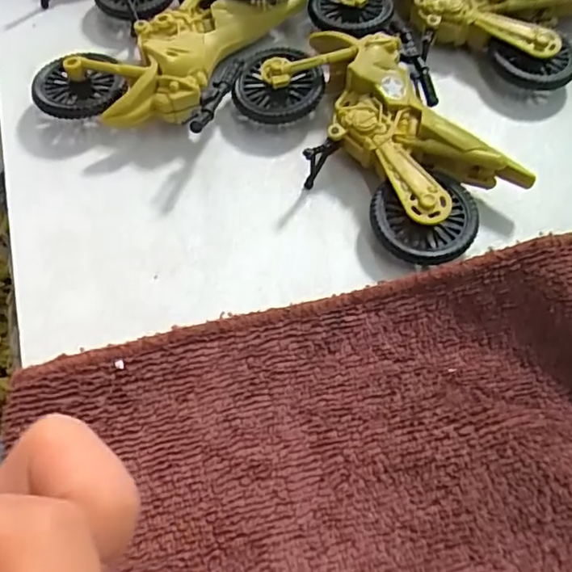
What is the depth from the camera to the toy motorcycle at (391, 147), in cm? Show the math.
Opposite edges: (261, 52), (461, 254)
Actual size parallel to the image plane ≈ 11.0 cm
Apparent size = √((461 - 261)² + (254 - 52)²) = 284 px
Focal length ≈ 550 px
Distance = focal length · actual size / apparent size = 550 · 11.0 / 284 = 21.3 cm
